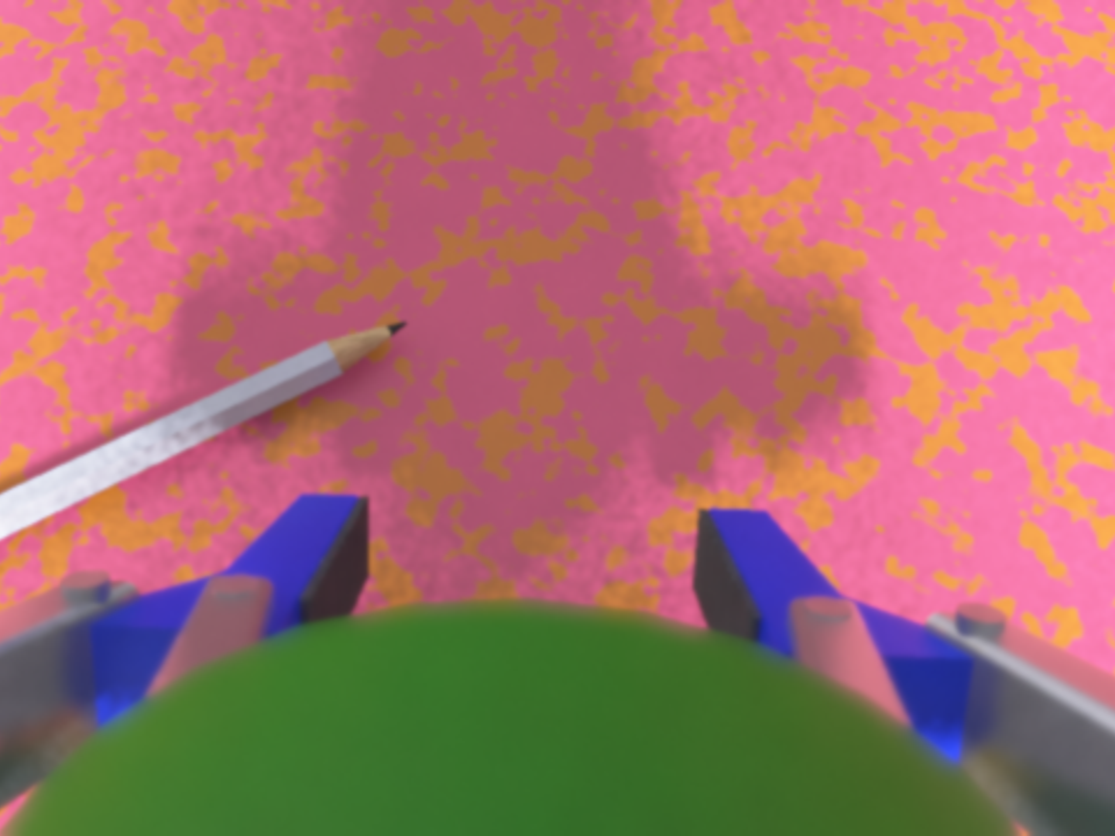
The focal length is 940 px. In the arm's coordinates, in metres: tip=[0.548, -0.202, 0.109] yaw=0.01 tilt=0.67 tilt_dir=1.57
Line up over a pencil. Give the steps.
Pencil: pixel (142, 449)
Where the gripper would land if lowered straight down: (528, 585)
Error right in the image ≈ -0.066 m
Error up in the image ≈ 0.019 m
Image right, in the arm's axes = (cos(yaw), sin(yaw)) = (cos(0.01), sin(0.01)) = (1.000, 0.010)
Image up, in the arm's axes = (-sin(yaw), cos(yaw)) = (-0.010, 1.000)
Move = error right · image right + error up · image up = -0.066 · (1.000, 0.010) + 0.019 · (-0.010, 1.000) = (-0.066, 0.018) m
Goal = tip + move = (0.548, -0.202) + (-0.066, 0.018) = (0.482, -0.184) m
Length of the move = √((-0.066)² + 0.018²) = 0.068 m
Lined up already (within 0.02 m)? 0.068 ≥ 0.02, so no
